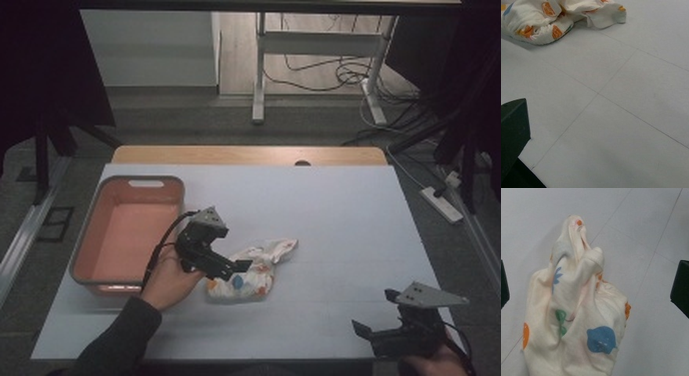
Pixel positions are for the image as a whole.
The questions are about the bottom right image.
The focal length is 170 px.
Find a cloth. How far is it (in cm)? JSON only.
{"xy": [576, 317], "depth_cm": 15.3}
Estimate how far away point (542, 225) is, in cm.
25.4
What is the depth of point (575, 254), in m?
0.18
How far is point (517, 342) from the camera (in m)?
0.17
